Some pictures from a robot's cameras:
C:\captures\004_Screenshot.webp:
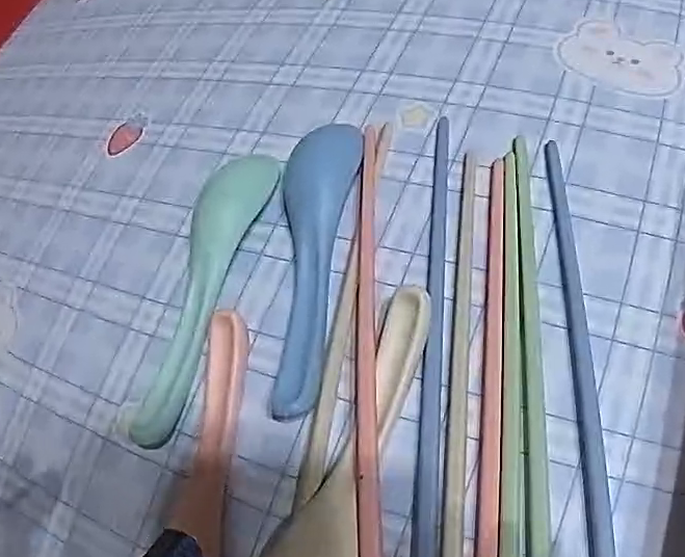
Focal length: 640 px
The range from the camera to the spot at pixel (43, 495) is 261 millimetres.
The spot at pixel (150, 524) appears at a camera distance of 240 millimetres.
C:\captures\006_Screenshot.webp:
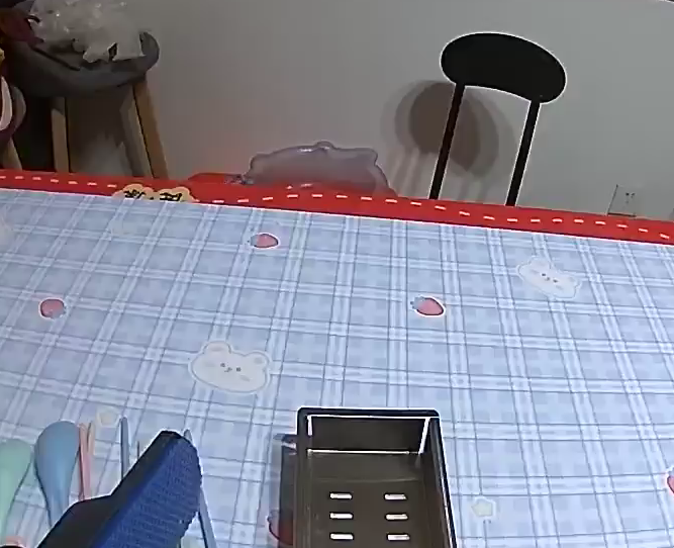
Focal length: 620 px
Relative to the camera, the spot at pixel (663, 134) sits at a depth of 1364 millimetres.
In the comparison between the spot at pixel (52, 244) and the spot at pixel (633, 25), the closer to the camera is the spot at pixel (52, 244).
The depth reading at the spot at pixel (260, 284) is 585 millimetres.
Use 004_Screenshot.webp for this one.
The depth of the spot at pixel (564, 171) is 264 millimetres.
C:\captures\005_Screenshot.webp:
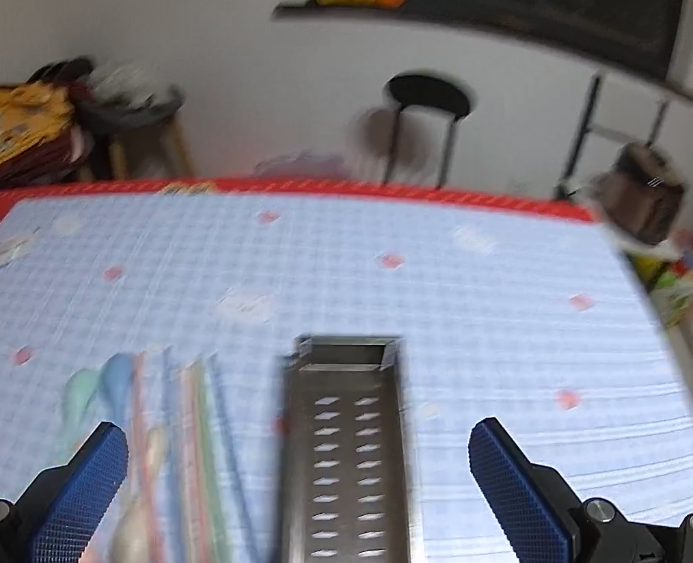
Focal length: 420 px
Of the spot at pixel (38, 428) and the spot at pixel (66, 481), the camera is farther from the spot at pixel (38, 428).
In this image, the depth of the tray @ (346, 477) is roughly 330 millimetres.
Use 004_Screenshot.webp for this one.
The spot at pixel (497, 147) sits 280 millimetres from the camera.
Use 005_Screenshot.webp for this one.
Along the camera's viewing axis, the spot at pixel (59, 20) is 949 millimetres out.
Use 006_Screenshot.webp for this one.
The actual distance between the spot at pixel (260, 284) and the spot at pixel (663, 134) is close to 1224 millimetres.
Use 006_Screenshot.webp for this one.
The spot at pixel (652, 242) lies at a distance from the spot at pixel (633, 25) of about 807 millimetres.
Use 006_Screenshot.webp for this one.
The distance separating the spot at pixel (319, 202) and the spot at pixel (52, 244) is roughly 302 millimetres.
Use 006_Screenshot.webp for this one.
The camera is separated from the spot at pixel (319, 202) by 694 millimetres.
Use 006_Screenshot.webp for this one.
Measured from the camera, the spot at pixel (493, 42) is 1110 millimetres away.
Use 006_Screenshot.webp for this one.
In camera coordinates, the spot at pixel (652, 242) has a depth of 663 millimetres.
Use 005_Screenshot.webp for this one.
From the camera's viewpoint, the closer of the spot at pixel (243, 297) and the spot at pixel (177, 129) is the spot at pixel (243, 297).
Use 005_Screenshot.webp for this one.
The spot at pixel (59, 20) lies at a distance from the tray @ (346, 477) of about 1528 millimetres.
